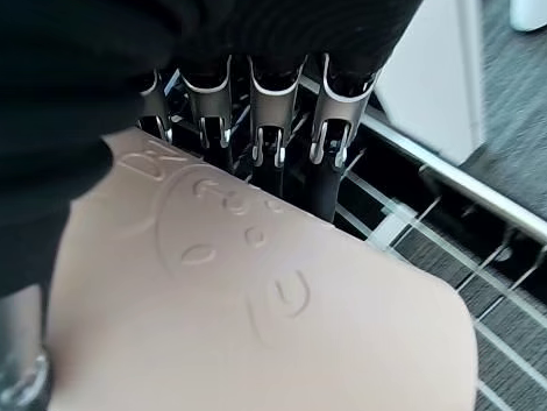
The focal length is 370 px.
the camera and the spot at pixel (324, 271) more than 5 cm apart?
yes
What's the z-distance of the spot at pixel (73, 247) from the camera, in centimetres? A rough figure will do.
8 cm
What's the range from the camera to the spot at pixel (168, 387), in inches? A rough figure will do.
3 in
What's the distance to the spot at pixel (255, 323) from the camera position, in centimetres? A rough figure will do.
8 cm
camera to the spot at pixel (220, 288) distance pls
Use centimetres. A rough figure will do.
8 cm
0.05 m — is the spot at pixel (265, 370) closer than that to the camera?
no
